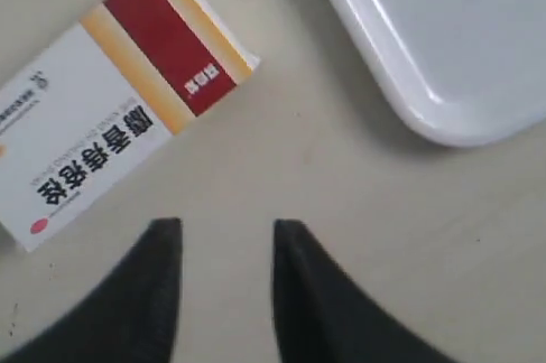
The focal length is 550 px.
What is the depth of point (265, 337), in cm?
25.9
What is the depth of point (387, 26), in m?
0.230
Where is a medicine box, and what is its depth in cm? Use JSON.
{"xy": [95, 99], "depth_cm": 22.1}
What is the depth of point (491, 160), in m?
0.234
